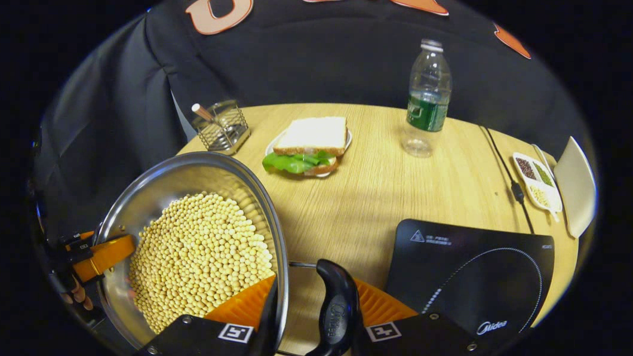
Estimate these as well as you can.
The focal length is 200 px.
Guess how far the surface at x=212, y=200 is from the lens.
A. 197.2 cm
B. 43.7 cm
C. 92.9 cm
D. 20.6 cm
D
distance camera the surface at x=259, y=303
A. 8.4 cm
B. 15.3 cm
A
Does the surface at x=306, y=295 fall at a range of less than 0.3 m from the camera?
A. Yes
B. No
A
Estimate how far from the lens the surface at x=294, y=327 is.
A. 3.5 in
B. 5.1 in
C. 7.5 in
B
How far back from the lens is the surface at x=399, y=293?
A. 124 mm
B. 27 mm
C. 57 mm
A
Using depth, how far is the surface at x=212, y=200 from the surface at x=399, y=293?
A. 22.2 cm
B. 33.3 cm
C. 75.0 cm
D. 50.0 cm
A
